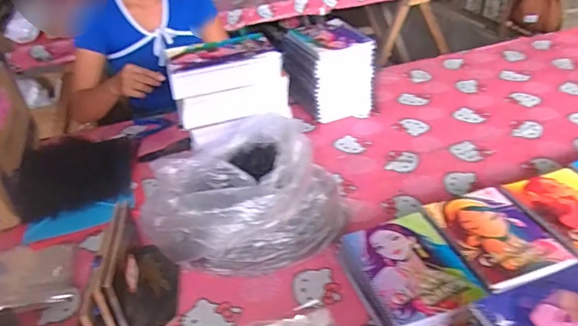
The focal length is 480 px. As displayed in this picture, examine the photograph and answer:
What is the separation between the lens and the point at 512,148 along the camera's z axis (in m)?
1.079

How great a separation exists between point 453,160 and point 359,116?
0.306m

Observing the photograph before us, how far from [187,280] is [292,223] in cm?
20.8

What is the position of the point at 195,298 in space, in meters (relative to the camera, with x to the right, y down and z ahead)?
(-0.152, 0.221, 0.778)

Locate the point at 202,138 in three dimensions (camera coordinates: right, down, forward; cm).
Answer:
(-17.0, -4.7, 93.0)

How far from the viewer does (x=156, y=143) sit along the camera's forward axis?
123.3cm

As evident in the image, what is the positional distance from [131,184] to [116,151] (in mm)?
200

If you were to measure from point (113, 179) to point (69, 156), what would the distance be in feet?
0.529

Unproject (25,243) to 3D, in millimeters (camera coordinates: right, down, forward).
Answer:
(-525, 160, 950)

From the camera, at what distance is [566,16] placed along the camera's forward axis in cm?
246.3

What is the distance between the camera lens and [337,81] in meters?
1.214

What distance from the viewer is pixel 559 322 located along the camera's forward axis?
49.1 centimetres

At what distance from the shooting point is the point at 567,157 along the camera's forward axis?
1.046 metres

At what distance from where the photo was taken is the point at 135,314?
74.7 cm

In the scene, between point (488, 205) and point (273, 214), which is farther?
point (488, 205)

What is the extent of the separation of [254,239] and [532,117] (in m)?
0.824

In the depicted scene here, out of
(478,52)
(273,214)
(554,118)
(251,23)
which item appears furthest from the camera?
(251,23)

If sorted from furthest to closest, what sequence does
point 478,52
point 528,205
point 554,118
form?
point 478,52, point 554,118, point 528,205

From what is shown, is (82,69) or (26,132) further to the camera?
(82,69)

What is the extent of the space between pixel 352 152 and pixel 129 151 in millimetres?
565

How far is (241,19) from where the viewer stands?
234.7 cm

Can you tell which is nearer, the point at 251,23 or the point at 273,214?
the point at 273,214

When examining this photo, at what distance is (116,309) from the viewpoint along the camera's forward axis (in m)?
0.692
